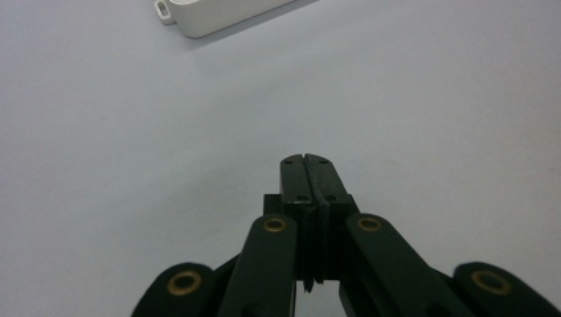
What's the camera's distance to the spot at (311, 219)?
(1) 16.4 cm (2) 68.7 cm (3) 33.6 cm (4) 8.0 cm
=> 4
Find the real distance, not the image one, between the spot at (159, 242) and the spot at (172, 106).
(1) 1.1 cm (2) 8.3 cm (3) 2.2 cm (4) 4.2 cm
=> 2
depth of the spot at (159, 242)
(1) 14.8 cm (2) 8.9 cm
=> 1
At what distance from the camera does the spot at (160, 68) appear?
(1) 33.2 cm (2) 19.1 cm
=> 2
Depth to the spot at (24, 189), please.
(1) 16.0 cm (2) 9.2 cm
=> 1
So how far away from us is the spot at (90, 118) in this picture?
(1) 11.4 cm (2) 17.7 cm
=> 2
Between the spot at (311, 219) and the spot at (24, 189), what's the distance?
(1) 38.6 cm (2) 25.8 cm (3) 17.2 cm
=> 3
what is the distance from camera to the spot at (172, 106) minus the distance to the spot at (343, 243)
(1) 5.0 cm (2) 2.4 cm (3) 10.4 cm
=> 3
